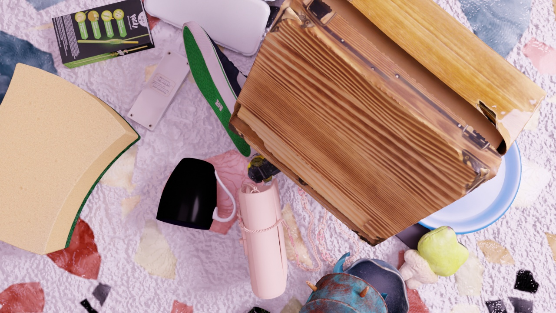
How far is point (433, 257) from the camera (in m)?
0.616
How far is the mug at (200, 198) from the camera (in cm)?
62.3
